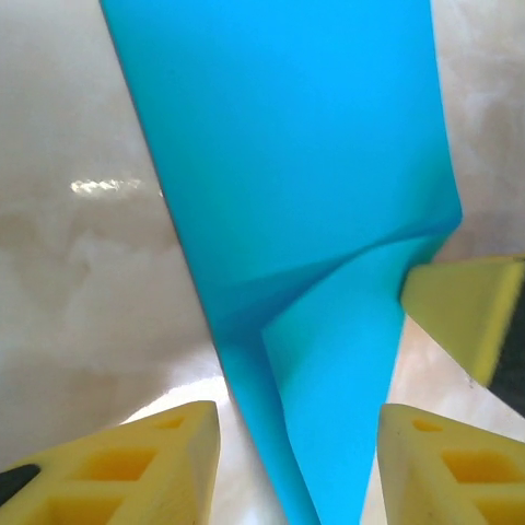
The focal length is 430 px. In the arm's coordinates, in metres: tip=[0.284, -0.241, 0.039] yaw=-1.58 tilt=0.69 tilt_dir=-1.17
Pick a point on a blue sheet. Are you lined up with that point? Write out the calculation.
Blue sheet: at (292, 117)
Spot straight below the gripper: (238, 378)
Offset right in the image: about 0.017 m
Offset up in the image: about 0.068 m
Image right, in the arm's axes = (cos(yaw), sin(yaw)) = (cos(-1.58), sin(-1.58)) = (-0.009, -1.000)
Image up, in the arm's axes = (-sin(yaw), cos(yaw)) = (1.000, -0.009)
Move = offset right * image right + offset up * image up = 0.017 * (-0.009, -1.000) + 0.068 * (1.000, -0.009) = (0.068, -0.018) m
Goal = tip + move = (0.284, -0.241) + (0.068, -0.018) = (0.352, -0.259) m
Distance to move = sqrt(0.068^2 + (-0.018)^2) = 0.070 m
Lined up (within 0.02 m)? 0.070 >= 0.02, so no
